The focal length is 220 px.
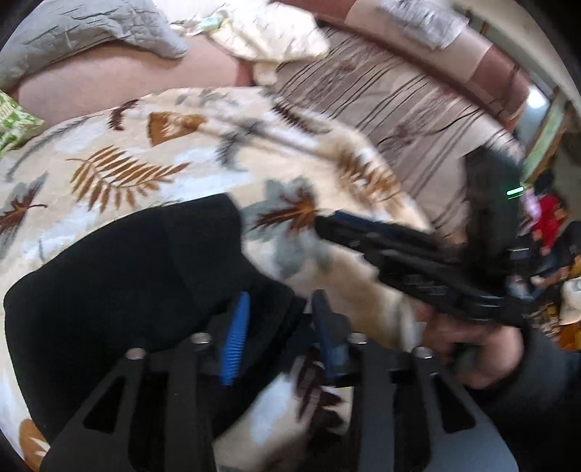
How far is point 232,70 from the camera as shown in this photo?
515 millimetres

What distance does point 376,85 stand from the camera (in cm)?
42.6

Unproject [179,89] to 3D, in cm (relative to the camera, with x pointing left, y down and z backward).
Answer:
(24.8, -36.8, -42.6)

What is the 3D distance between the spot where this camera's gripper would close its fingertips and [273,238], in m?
0.108

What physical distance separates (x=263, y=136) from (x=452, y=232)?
401mm

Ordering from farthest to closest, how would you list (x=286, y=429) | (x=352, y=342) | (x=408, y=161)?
(x=408, y=161) → (x=286, y=429) → (x=352, y=342)

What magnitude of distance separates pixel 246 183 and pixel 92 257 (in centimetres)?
20.4

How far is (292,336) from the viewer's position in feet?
0.505

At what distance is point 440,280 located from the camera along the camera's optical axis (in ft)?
0.305

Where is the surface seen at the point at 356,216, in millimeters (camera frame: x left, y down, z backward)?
(-68, -19, -189)

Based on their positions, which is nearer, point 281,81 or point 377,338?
point 377,338

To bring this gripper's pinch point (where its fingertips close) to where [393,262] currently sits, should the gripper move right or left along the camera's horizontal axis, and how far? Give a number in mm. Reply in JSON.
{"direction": "right", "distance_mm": 61}

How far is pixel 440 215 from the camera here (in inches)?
13.84

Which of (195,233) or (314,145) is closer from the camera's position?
(195,233)

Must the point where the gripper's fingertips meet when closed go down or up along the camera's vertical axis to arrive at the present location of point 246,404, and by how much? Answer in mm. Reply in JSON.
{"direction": "down", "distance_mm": 81}

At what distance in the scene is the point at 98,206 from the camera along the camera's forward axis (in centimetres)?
18.5

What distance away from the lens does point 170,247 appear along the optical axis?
5.53 inches

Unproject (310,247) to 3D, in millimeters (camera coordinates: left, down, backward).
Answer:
(-34, 10, -240)

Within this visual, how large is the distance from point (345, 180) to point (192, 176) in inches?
9.42

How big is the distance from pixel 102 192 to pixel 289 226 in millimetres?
228

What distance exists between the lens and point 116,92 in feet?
1.085

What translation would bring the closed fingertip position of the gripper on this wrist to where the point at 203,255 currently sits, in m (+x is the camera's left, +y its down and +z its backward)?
(0.054, -0.023, -0.021)

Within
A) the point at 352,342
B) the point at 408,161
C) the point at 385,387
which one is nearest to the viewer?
the point at 385,387

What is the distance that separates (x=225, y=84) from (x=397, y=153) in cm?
50.4

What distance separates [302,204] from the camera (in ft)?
0.937

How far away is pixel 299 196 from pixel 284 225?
0.064 metres
